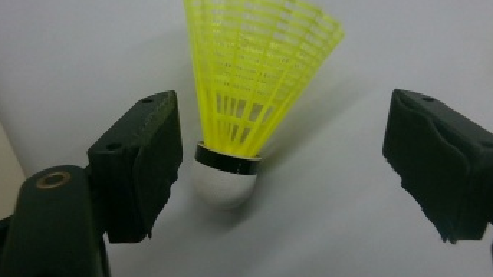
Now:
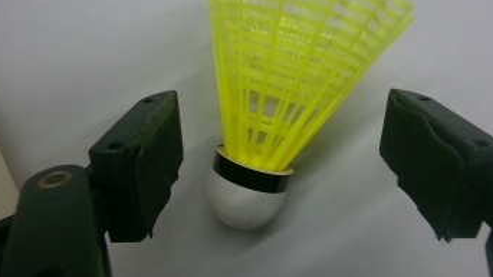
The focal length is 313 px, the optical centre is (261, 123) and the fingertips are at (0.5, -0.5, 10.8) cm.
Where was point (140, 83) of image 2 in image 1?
[131, 95]
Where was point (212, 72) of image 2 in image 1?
[191, 83]
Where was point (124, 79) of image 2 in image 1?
[117, 92]
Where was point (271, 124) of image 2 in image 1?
[240, 118]
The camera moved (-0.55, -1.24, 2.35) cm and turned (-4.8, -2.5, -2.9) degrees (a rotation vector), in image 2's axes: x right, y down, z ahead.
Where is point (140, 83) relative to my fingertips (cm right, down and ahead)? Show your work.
Same point in image 1: (131, 95)
Lens distortion: small
Without the rotation = (131, 95) rotated by (4.8, 2.5, 2.9) degrees = (148, 63)
Shift in y = 63 - 83 = -20 px
Pixels from centre = 63 - 123 = -60 px
Depth = (focal length · move down - pixels from centre · move ahead) / shift = (313 · (-1.24) - (-60) · 2.35) / (-20) = (-388.12 - (-141)) / (-20) = -247.12 / (-20) = 12.4 cm
Right of the camera = (x - centre x) · depth / focal length = (140 - 261) · 12.4 / 313 = -4.8 cm
Down from the camera = (y - centre y) · depth / focal length = (83 - 123) · 12.4 / 313 = -1.6 cm
Offset = (right, down, depth) - fingertips = (-4.8, -1.6, 12.4) - (0.5, -0.5, 10.8) = (-5.3, -1.1, 1.6) cm
If I closed now, would that point be between the fingertips? no
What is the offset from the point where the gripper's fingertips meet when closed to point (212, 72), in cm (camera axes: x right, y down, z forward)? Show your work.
Same point in image 1: (191, 83)
Lens distortion: small
Without the rotation = (191, 83) rotated by (4.8, 2.5, 2.9) degrees = (207, 53)
Shift in y = 53 - 72 = -19 px
Pixels from centre = 53 - 123 = -70 px
Depth = (focal length · move down - pixels from centre · move ahead) / shift = (313 · (-1.24) - (-70) · 2.35) / (-19) = (-388.12 - (-164.5)) / (-19) = -223.62 / (-19) = 11.8 cm
Right of the camera = (x - centre x) · depth / focal length = (212 - 261) · 11.8 / 313 = -1.8 cm
Down from the camera = (y - centre y) · depth / focal length = (72 - 123) · 11.8 / 313 = -1.9 cm
Offset = (right, down, depth) - fingertips = (-1.8, -1.9, 11.8) - (0.5, -0.5, 10.8) = (-2.3, -1.4, 1.0) cm
If I closed now, would that point be between the fingertips? maybe
